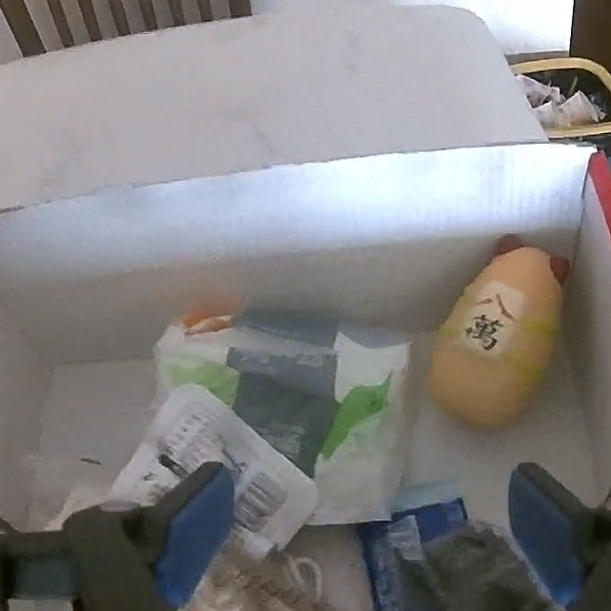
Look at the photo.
With x increasing to the right across the image, is the x-coordinate of the dark blue packet at column 392, row 579 less than that of the yellow pig toy?
yes
If the hand sits mid-frame, which side of it, right or left, has less room to spare because of the yellow pig toy?
right
If y coordinates were measured upward from the bottom edge of the photo, which of the dark blue packet at column 392, row 579 or the yellow pig toy would have the larger y?
the yellow pig toy
